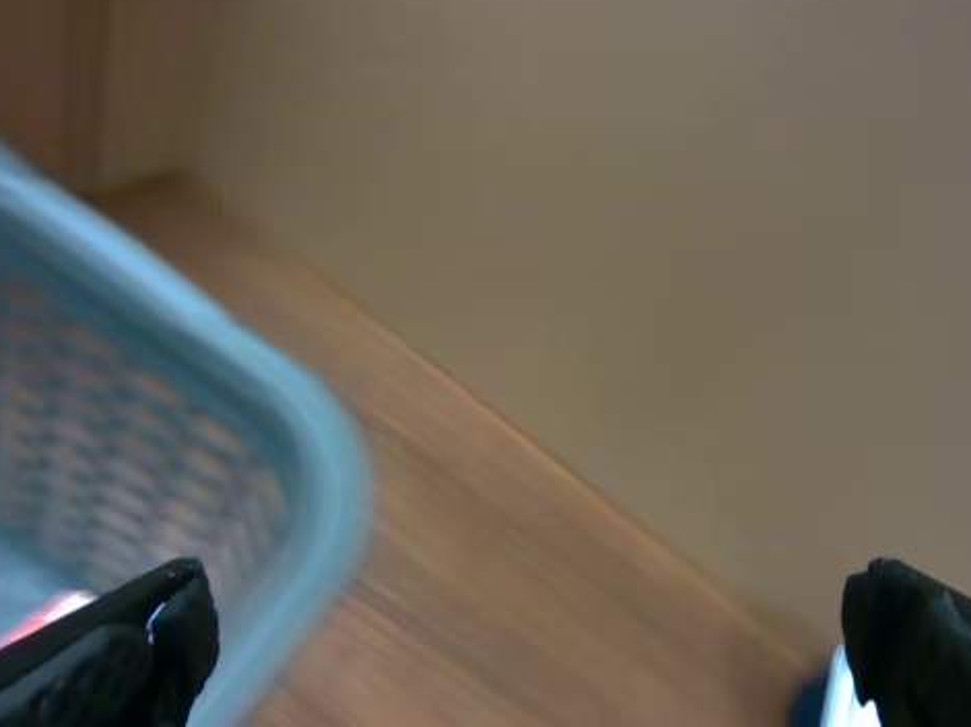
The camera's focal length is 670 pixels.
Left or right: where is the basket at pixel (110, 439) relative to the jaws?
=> left
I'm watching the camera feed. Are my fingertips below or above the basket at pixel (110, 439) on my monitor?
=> below
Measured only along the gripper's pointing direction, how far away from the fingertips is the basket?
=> 19.8 centimetres
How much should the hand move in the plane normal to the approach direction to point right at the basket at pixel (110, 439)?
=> left by 20.7 centimetres, down by 10.4 centimetres
